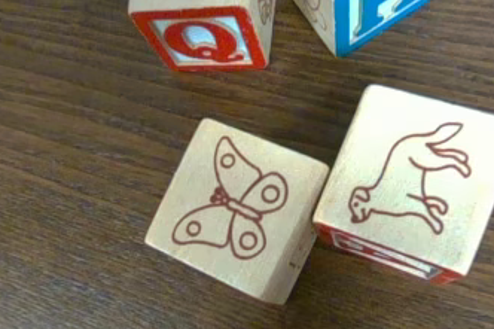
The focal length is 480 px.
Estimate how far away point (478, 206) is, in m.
0.09
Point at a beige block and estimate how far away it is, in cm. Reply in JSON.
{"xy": [201, 3], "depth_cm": 10.9}
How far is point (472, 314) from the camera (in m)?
0.11
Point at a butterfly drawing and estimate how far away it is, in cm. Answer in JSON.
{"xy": [250, 194], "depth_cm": 9.9}
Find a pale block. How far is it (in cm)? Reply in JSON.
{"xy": [418, 171], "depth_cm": 9.1}
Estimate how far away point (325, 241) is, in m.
0.12
